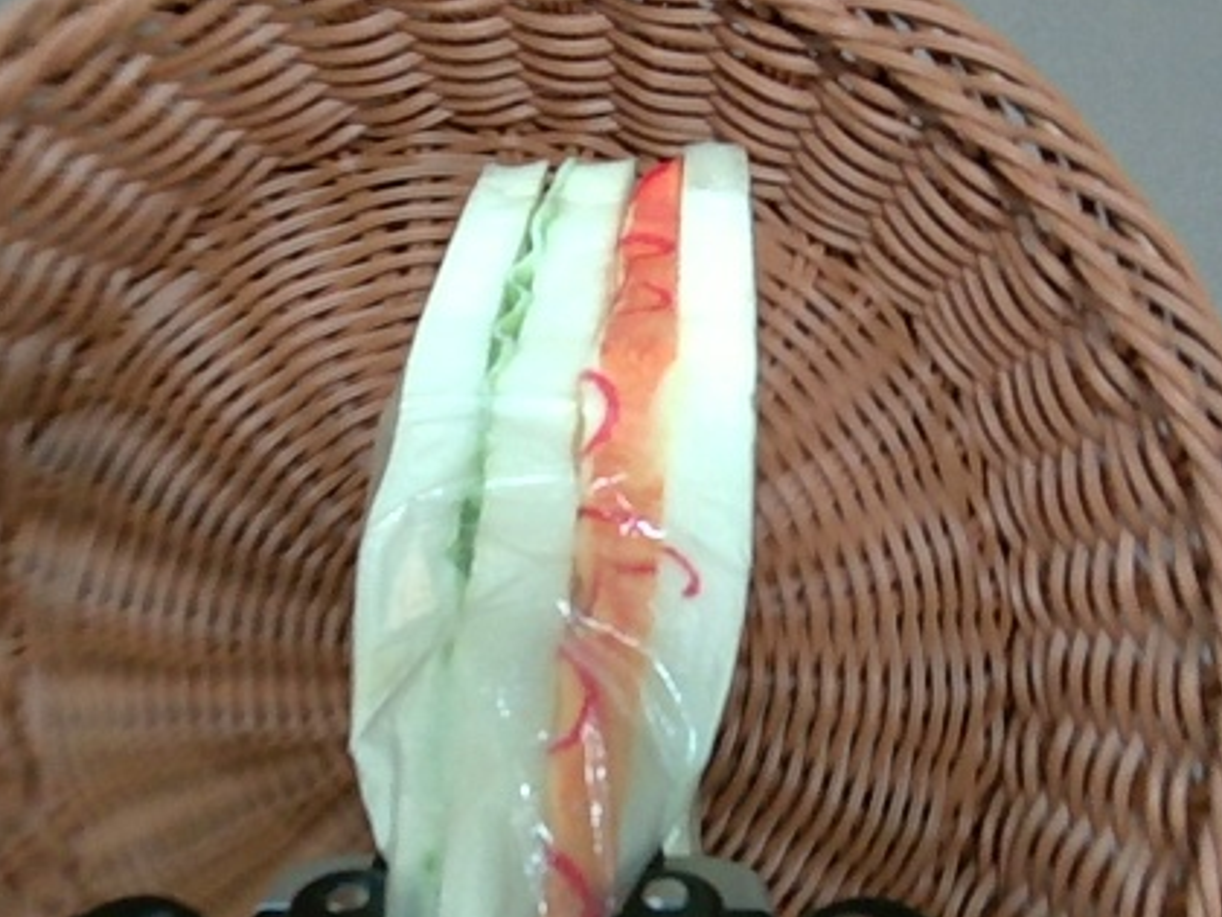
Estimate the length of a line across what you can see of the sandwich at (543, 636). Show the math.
Real size ~ 5.0 cm
Endpoints: (353, 631), (737, 642)
Size in pixels = sqrt((737 - 353)**2 + (642 - 631)**2) = 384 px
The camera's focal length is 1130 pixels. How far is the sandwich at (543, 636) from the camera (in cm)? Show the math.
Distance from the camera = focal length * real size / size in pixels = 1130 * 5.0 / 384 = 14.7 cm
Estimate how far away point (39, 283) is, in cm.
22.6
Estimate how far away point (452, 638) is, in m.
0.142
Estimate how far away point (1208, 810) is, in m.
0.196
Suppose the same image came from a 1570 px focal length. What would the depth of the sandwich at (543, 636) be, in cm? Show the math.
Distance from the camera = focal length * real size / size in pixels = 1570 * 5.0 / 384 = 20.4 cm
